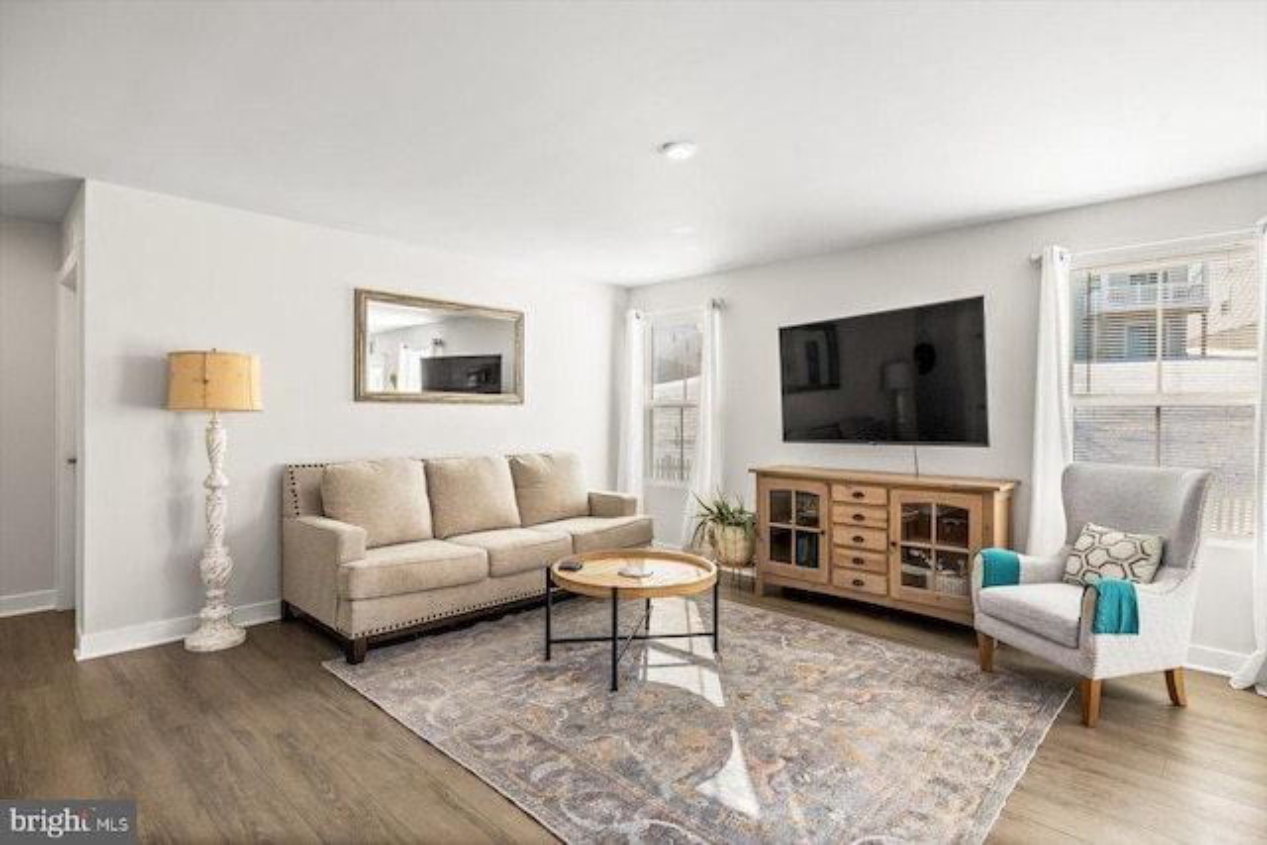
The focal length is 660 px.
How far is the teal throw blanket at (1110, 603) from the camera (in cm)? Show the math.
Endpoints: (1113, 579), (1113, 634)
True span ≈ 22.5 cm
Span in the image = 634 - 579 = 55 px
Distance from the camera = focal length * true span / span in the image = 660 * 22.5 / 55 = 270.0 cm
